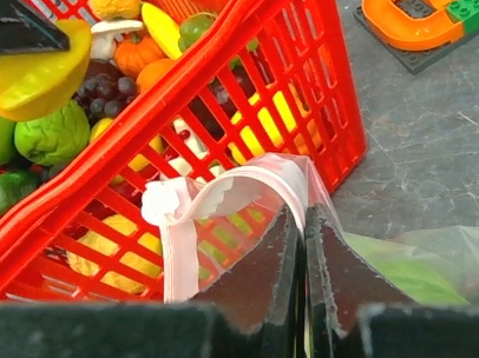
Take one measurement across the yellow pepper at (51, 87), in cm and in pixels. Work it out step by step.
Real size ≈ 4.5 cm
Opposite edges: (30, 53), (63, 106)
Apparent size = √((63 - 30)² + (106 - 53)²) = 62 px
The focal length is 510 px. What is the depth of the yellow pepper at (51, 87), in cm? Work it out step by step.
Distance from the camera = focal length · real size / apparent size = 510 · 4.5 / 62 = 37.0 cm
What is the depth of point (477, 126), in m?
0.458
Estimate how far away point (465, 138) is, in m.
0.454
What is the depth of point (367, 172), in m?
0.471
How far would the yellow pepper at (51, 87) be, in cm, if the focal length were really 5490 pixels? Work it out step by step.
Distance from the camera = focal length · real size / apparent size = 5490 · 4.5 / 62 = 398.5 cm
